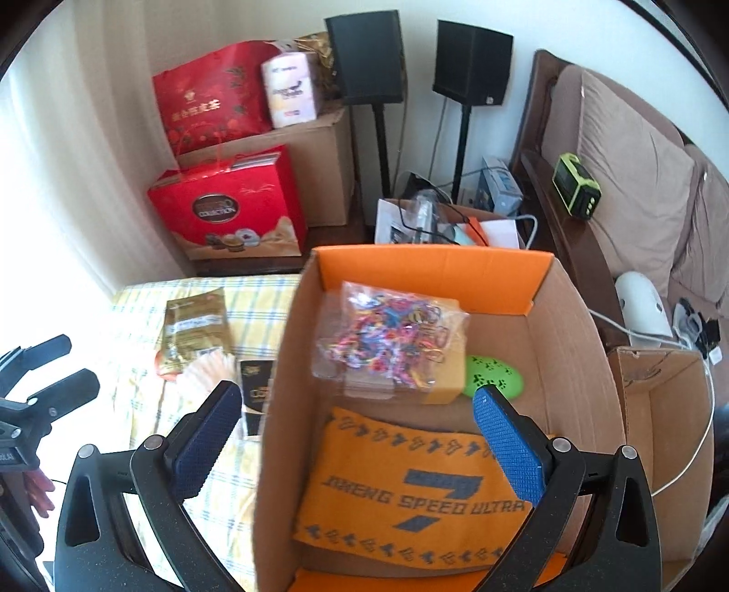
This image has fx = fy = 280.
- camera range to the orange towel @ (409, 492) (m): 0.188
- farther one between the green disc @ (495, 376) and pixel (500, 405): green disc @ (495, 376)
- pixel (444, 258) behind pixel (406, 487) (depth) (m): 0.049
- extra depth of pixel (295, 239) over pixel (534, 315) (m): 0.305
